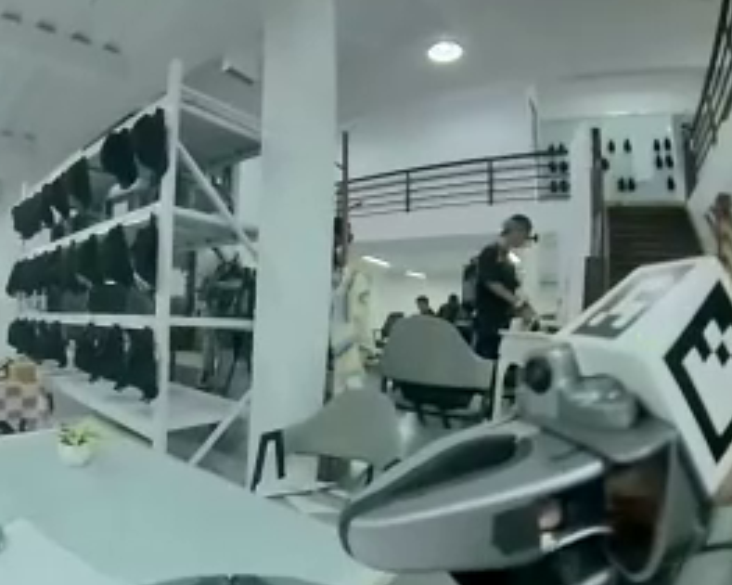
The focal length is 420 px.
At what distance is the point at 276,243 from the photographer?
1.74 m

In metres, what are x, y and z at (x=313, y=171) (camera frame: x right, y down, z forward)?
(-0.207, -0.518, 1.797)

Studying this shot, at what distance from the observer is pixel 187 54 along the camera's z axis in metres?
2.62

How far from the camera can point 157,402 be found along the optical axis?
1.35 m

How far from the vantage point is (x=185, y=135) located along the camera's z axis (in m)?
1.74

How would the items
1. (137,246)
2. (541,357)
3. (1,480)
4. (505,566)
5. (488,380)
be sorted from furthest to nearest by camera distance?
1. (488,380)
2. (137,246)
3. (1,480)
4. (541,357)
5. (505,566)

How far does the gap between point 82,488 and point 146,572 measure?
0.838ft

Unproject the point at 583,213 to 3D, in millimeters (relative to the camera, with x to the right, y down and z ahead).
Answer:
(1653, -618, 3277)

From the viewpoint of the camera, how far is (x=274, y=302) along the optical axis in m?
1.72

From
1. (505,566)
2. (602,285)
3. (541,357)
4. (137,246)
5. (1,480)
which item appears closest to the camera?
(505,566)

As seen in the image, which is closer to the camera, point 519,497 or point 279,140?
point 519,497

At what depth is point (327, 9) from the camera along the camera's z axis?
75.76 inches

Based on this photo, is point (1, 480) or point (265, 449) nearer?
point (1, 480)

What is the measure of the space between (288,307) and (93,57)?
237.0cm

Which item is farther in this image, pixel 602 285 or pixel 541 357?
pixel 602 285

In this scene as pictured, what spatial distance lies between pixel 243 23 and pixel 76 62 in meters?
1.15

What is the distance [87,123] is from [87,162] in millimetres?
2181

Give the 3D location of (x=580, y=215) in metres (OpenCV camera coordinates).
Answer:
(1.629, -0.596, 3.277)

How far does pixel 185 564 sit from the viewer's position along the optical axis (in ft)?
1.20

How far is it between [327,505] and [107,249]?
4.401ft

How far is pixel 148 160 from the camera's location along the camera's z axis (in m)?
1.41

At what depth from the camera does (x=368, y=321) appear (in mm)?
2115

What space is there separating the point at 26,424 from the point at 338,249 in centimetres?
190.0
